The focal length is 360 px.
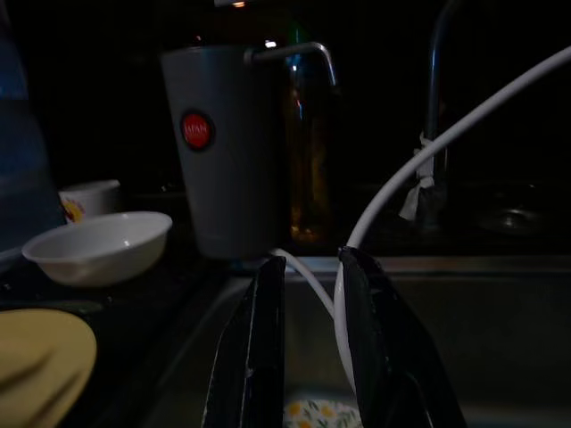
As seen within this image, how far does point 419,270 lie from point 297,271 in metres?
0.143

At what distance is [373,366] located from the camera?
7.0 cm

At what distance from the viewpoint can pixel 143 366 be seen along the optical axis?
11.17 inches

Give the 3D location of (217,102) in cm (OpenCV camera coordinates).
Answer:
(-7.2, -11.1, 38.6)

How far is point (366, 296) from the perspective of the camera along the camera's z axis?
0.082m

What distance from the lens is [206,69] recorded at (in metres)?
0.378

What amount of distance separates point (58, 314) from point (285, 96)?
0.321m

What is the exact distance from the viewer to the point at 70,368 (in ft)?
0.799

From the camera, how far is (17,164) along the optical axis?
496 mm

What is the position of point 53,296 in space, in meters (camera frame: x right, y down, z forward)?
(-0.246, 0.098, 0.380)

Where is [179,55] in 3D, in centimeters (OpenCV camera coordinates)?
(-11.2, -16.0, 38.2)

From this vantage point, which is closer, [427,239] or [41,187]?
[427,239]

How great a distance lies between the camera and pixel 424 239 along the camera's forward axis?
430mm

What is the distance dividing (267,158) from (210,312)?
18.7 centimetres

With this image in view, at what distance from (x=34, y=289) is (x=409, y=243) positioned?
0.435m

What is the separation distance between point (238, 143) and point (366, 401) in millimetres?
356

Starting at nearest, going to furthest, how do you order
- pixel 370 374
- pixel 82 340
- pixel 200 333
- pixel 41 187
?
pixel 370 374, pixel 82 340, pixel 200 333, pixel 41 187

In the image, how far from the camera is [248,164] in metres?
0.413

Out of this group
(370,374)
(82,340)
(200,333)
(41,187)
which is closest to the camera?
(370,374)

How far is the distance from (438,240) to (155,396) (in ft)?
1.111

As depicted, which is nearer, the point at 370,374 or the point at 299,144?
the point at 370,374

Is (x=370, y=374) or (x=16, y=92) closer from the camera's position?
(x=370, y=374)

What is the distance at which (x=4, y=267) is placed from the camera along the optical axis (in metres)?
0.454
